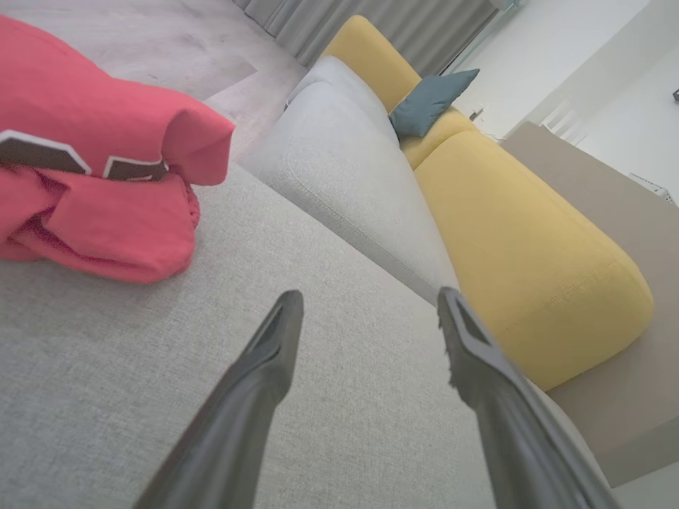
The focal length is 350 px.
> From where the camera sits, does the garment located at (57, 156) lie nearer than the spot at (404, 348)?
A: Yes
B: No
A
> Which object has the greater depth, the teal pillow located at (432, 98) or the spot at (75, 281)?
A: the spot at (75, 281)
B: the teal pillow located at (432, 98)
B
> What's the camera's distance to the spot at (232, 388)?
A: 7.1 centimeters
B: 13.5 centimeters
A
